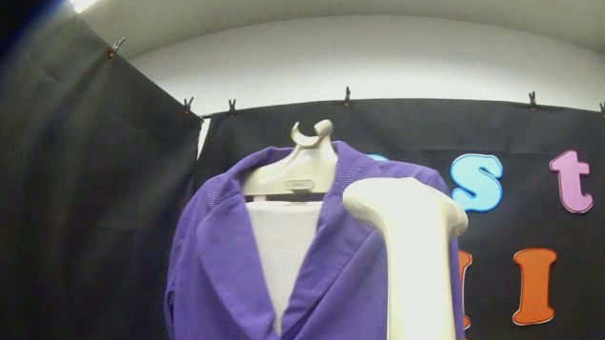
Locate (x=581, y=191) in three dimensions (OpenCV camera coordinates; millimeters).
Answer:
(981, 48, 789)

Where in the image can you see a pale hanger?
(295, 170)

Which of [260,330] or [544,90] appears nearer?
[260,330]

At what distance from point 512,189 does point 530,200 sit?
0.268 ft

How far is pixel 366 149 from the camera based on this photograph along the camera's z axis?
116.1 centimetres

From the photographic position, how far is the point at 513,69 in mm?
1520

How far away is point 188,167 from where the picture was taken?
136.1cm

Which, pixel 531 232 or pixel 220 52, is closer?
pixel 531 232

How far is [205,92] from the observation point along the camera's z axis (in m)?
1.952

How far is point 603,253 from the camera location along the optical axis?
0.663 metres

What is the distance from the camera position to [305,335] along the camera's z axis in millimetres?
330

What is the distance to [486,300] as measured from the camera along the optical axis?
2.559 ft

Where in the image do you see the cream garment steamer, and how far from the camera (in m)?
[417,317], 0.099 m

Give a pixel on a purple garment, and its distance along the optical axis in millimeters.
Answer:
(238,298), 370 millimeters

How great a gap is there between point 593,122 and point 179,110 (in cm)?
182.0

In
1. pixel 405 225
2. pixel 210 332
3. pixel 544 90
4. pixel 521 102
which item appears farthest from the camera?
pixel 544 90

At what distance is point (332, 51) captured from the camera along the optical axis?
1.843 metres

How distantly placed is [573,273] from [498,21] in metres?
2.005

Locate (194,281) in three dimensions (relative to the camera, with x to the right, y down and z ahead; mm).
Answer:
(-175, 172, 424)

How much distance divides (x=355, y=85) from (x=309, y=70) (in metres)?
0.328
